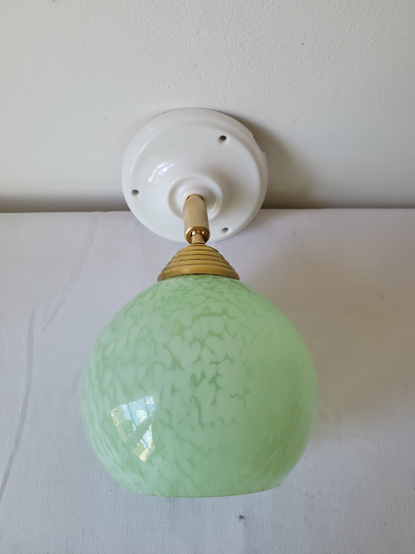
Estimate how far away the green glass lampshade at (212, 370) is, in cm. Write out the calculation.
Edges: (197, 244), (197, 497)
Real span ~ 17.1 cm
Span in pixels = 497 - 244 = 253 px
Focal length ~ 420 px
Distance from the camera = focal length * real span / span in pixels = 420 * 17.1 / 253 = 28.4 cm
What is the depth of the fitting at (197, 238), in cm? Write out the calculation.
Edges: (196, 194), (196, 274)
Real span ~ 5.9 cm
Span in pixels = 274 - 194 = 80 px
Distance from the camera = focal length * real span / span in pixels = 420 * 5.9 / 80 = 31.0 cm
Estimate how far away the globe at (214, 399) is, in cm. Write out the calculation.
Edges: (82, 385), (316, 385)
Real span ~ 15.9 cm
Span in pixels = 316 - 82 = 234 px
Distance from the camera = focal length * real span / span in pixels = 420 * 15.9 / 234 = 28.5 cm
